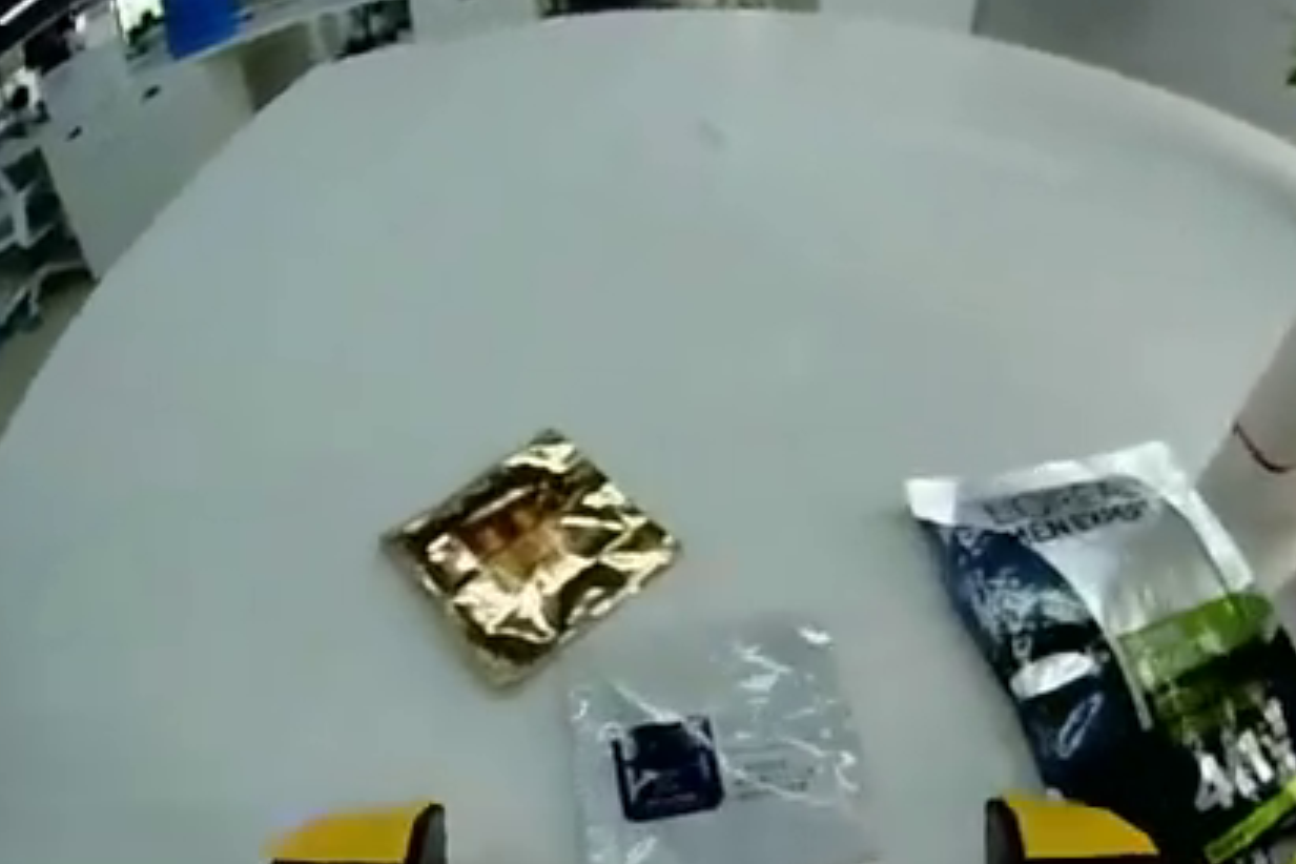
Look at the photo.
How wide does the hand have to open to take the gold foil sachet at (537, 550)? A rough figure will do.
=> I'd say 6 cm.
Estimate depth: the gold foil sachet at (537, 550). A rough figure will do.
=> About 17 cm.
